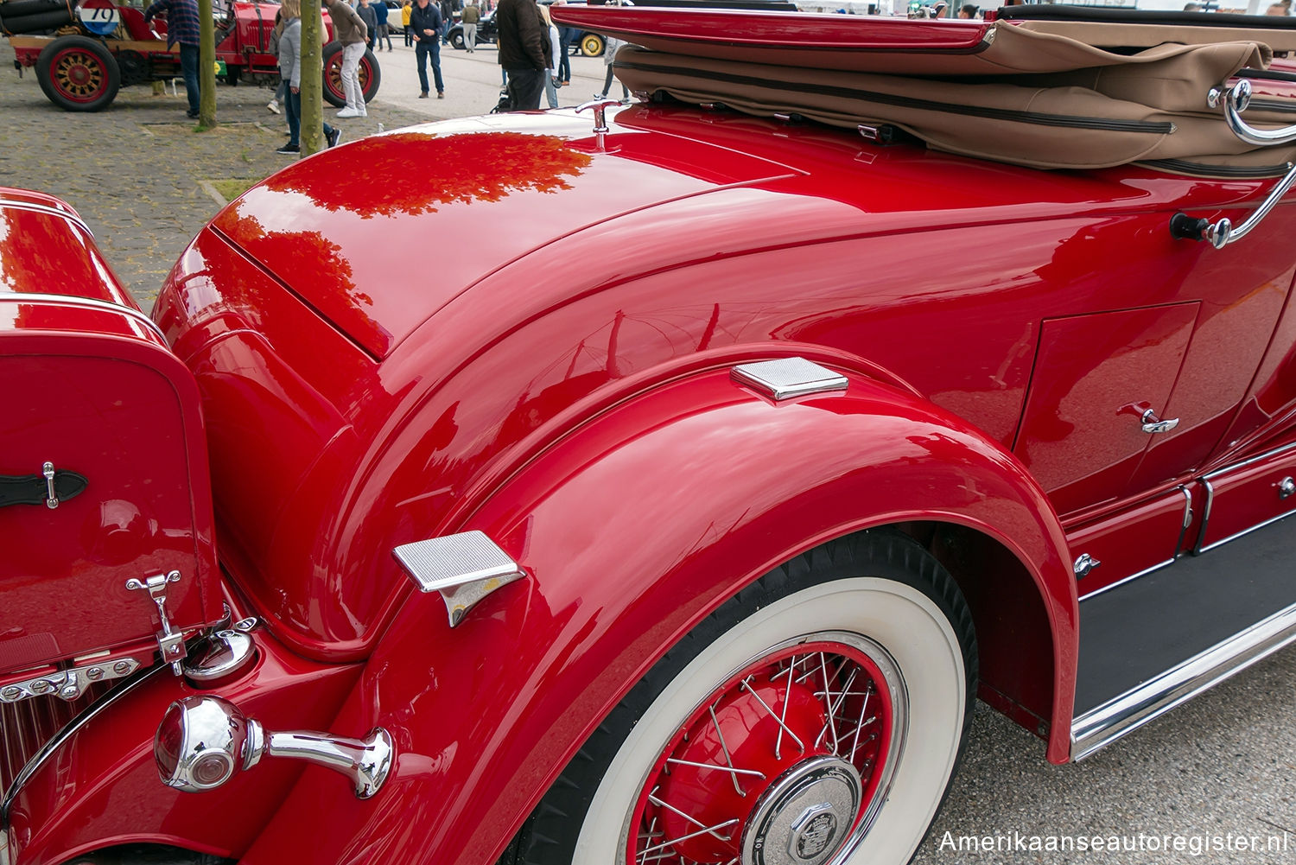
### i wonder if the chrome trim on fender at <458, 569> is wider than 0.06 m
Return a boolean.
true

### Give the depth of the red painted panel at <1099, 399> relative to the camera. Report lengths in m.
~1.85 m

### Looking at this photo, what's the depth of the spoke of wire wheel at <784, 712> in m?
~1.45 m

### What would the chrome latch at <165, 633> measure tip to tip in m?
~0.11 m

